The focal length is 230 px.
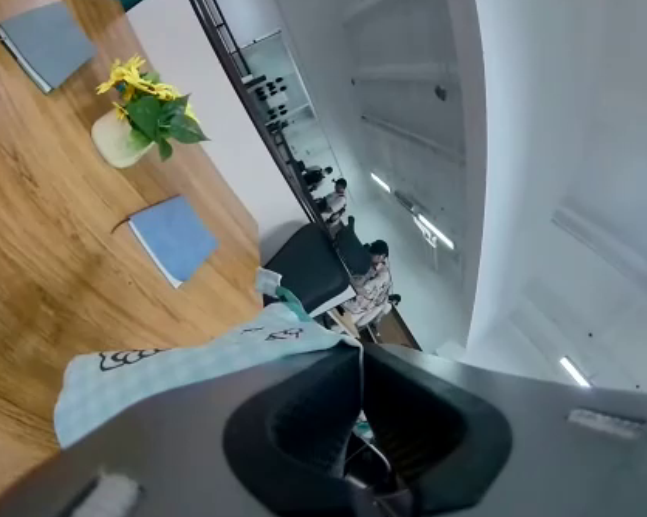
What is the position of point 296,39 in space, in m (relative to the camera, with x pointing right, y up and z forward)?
(-0.770, 4.565, 3.706)

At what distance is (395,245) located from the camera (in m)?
5.142

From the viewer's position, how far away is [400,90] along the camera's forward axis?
3379 mm

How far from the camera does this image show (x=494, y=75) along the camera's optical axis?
0.832m

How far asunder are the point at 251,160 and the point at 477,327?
12.736 feet

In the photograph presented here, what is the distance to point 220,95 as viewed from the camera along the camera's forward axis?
0.659 metres

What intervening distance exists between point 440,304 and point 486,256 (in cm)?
260.1

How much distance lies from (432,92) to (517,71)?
7.709 feet

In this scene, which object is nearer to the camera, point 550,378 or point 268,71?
point 550,378

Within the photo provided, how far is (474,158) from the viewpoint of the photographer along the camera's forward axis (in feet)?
4.298

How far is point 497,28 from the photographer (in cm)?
65.1

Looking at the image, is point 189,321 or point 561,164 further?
point 561,164

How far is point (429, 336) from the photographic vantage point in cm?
406.3

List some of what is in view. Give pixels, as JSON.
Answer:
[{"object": "printed cloth", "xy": [171, 367]}]

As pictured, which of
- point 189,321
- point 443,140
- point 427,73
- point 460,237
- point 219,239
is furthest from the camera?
point 460,237

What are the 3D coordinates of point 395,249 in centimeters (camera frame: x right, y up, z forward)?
(162.6, 17.6, 510.9)

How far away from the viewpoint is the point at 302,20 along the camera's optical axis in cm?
341.3

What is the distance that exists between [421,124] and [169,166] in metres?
4.156
